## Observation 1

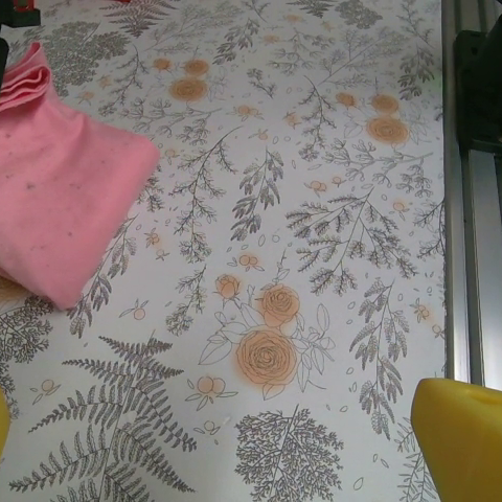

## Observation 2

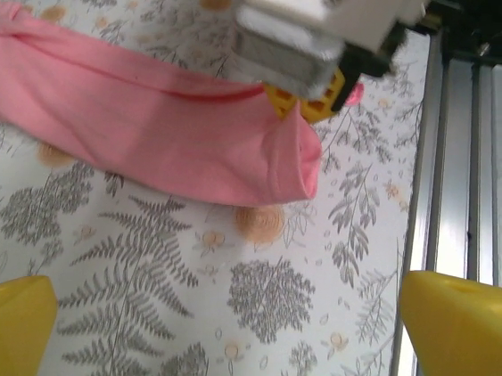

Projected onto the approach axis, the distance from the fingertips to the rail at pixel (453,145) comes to 22.2 cm.
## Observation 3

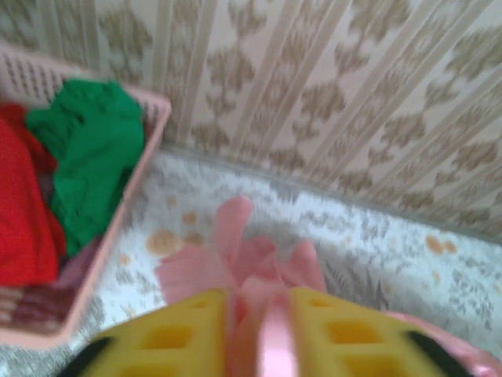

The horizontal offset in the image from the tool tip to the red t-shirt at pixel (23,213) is 23.5 cm left.
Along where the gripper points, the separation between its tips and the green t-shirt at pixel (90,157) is 26.8 cm.
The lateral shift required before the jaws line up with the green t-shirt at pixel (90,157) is 19.5 cm left.
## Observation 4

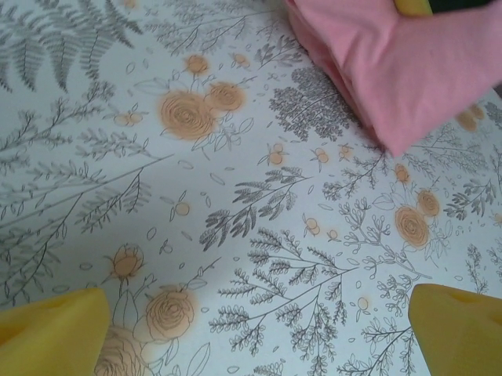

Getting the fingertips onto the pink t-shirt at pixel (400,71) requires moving 12.4 cm right, 4.9 cm up and 21.2 cm forward.
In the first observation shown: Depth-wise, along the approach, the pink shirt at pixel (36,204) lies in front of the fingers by 19.9 cm.
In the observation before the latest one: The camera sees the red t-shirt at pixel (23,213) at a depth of 30.6 cm.
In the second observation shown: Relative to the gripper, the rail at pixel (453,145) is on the right.
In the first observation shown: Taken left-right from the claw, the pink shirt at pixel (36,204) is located 11.8 cm left.
